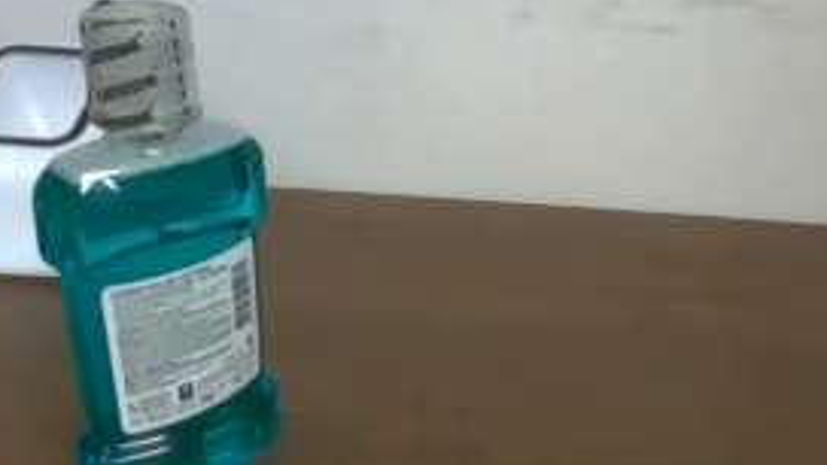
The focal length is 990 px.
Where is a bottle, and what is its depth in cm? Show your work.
Position in the image: (150, 199)
Endpoints: (50, 264), (256, 251)
Span in the image = √((256 − 50)² + (264 − 251)²) = 206 px
Actual span ≈ 6.6 cm
Distance from the camera = focal length × actual span ÷ span in the image = 990 × 6.6 ÷ 206 = 31.7 cm
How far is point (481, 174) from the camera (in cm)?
63.5
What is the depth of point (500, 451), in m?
0.41
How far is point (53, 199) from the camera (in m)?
0.29
